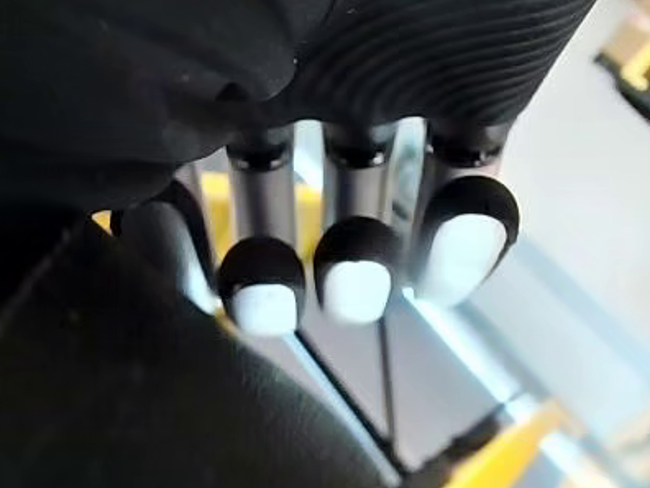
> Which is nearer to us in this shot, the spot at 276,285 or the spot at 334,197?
The spot at 276,285.
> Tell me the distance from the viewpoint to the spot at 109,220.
Approx. 0.099 m.
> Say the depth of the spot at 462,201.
Approx. 0.108 m.
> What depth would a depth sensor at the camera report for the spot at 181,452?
Approx. 0.064 m.
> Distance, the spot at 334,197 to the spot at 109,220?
Approx. 0.060 m.
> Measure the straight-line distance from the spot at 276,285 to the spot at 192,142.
Approx. 0.045 m.
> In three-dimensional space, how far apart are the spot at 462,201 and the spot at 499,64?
Approx. 0.029 m.
